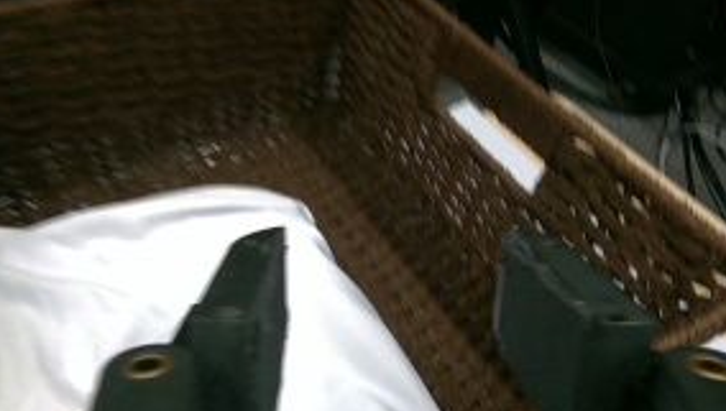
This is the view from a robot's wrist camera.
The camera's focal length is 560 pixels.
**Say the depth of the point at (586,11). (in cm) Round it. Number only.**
138

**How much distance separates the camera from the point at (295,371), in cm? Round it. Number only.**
25

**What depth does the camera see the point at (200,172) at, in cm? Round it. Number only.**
34

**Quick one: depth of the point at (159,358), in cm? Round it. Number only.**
7

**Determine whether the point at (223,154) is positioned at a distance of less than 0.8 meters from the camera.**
yep

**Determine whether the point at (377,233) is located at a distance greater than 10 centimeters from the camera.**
yep

